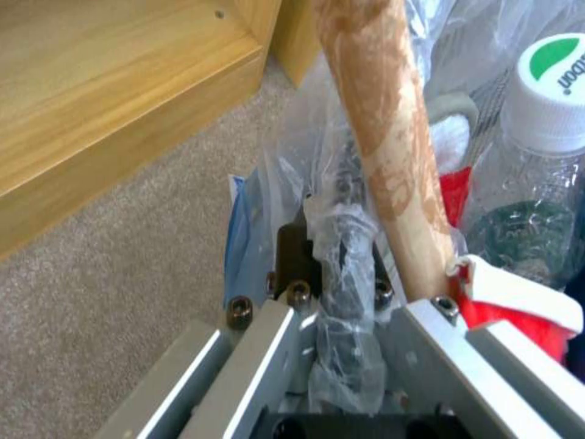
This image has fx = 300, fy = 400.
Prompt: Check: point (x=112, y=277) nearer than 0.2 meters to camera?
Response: no

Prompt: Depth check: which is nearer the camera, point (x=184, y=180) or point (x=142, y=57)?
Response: That's point (x=142, y=57).

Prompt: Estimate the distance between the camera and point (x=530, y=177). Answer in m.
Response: Approximately 0.134 meters.

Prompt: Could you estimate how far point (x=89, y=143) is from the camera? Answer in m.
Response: Approximately 0.340 meters.

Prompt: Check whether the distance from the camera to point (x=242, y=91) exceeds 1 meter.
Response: no

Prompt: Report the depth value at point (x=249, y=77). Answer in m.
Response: 0.512 meters from the camera.

